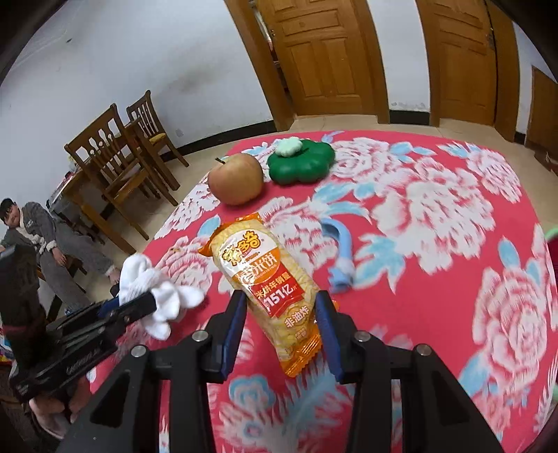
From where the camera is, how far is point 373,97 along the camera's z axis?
1.381m

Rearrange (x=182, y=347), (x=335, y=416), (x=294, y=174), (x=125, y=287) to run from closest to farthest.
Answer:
(x=182, y=347) < (x=335, y=416) < (x=125, y=287) < (x=294, y=174)

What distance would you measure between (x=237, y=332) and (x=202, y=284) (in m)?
0.139

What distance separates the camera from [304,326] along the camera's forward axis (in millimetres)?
114

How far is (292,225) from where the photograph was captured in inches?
8.99

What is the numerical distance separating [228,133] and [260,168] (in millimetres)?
1967

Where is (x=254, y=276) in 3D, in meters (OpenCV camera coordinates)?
(-0.014, 0.020, 0.120)

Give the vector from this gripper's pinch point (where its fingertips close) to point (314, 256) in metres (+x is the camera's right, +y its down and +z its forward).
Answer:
(0.031, -0.023, 0.066)

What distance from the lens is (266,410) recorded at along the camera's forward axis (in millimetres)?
121

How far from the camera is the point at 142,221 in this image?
1564 mm

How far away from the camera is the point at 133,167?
1.208m

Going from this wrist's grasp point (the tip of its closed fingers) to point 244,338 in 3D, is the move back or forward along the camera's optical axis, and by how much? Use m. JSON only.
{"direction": "forward", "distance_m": 0.035}

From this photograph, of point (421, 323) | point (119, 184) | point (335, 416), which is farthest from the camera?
point (119, 184)

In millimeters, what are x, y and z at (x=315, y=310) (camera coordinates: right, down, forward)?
(20, 37, 112)

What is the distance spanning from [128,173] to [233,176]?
1.513 m

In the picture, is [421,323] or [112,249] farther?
[112,249]

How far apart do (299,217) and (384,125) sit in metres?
1.654

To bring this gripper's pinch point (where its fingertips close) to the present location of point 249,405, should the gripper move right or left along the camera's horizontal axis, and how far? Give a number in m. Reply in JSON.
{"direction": "left", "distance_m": 0.024}

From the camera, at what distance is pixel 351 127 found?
1.464m

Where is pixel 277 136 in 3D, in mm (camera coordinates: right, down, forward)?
(-4, -213, 396)

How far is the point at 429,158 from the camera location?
0.760 ft

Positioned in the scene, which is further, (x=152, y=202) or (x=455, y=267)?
(x=152, y=202)

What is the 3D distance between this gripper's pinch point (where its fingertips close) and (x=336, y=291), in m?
0.059

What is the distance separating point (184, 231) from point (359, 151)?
11.05 inches

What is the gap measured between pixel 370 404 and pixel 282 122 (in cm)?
198.7

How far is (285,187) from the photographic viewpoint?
0.274 metres

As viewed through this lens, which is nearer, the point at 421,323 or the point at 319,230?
the point at 421,323
